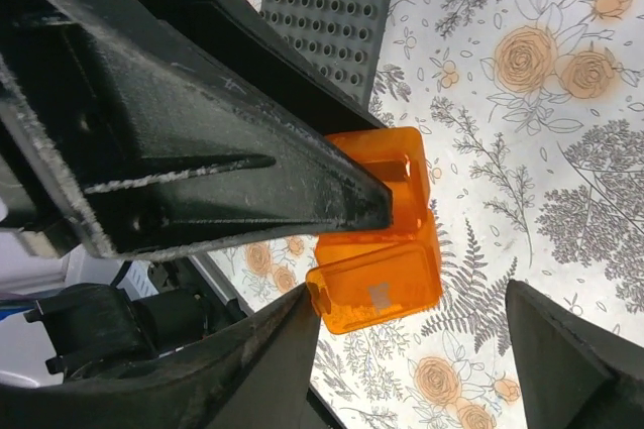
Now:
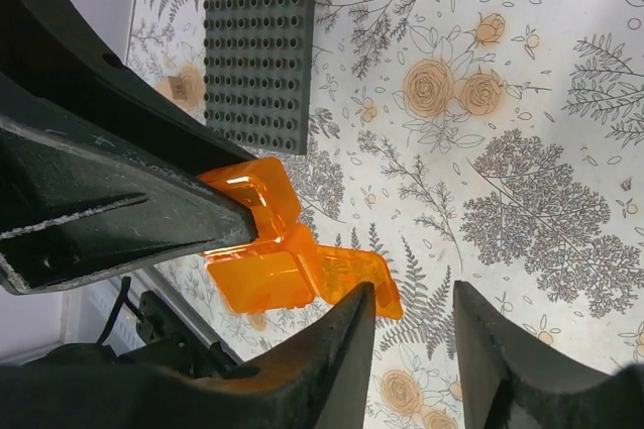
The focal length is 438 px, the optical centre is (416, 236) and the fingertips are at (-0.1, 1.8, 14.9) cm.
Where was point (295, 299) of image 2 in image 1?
[404, 296]
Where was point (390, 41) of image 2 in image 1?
[487, 0]
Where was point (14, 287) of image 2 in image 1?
[98, 250]
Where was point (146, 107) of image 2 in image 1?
[267, 47]
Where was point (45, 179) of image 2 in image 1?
[150, 123]
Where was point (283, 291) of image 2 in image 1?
[391, 285]
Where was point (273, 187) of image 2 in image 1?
[415, 165]
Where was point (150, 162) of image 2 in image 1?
[286, 118]
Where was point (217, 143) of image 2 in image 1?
[344, 102]
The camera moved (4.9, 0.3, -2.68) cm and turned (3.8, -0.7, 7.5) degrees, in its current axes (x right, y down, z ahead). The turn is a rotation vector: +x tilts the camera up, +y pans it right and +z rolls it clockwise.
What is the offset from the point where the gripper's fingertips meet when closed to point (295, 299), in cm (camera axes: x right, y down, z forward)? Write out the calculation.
In image 1: (404, 296)
Lens distortion: small
Corrected for the turn = (404, 296) rotated by (-3.8, 0.7, -7.5) degrees = (419, 327)
Disparity in x = 419 - 295 = 124 px
Pixels from centre = 419 - 416 = 3 px
Depth = (focal length * move right - pixels from centre * move ahead) / disparity = (438 * 4.9 - 3 * (-2.68)) / 124 = (2146.2 - (-8.04)) / 124 = 2154.24 / 124 = 17.4 cm
Right of the camera = (x - centre x) * depth / focal length = (295 - 416) * 17.4 / 438 = -4.8 cm
Down from the camera = (y - centre y) * depth / focal length = (299 - 236) * 17.4 / 438 = 2.5 cm
Offset = (right, down, depth) - fingertips = (-4.8, 2.5, 17.4) - (-0.1, 1.8, 14.9) = (-4.7, 0.7, 2.5) cm
Between the fingers? no
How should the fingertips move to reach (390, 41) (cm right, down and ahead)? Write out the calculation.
In image 1: (487, 0)
Lens distortion: small
Corrected for the turn = (487, 0) rotated by (-3.8, 0.7, -7.5) degrees = (461, 29)
Disparity in x = 461 - 390 = 71 px
Pixels from centre = 461 - 416 = 45 px
Depth = (focal length * move right - pixels from centre * move ahead) / disparity = (438 * 4.9 - 45 * (-2.68)) / 71 = (2146.2 - (-120.6)) / 71 = 2266.8 / 71 = 31.9 cm
Right of the camera = (x - centre x) * depth / focal length = (390 - 416) * 31.9 / 438 = -1.9 cm
Down from the camera = (y - centre y) * depth / focal length = (41 - 236) * 31.9 / 438 = -14.2 cm
Offset = (right, down, depth) - fingertips = (-1.9, -14.2, 31.9) - (-0.1, 1.8, 14.9) = (-1.8, -16.0, 17.0) cm
Between the fingers? no
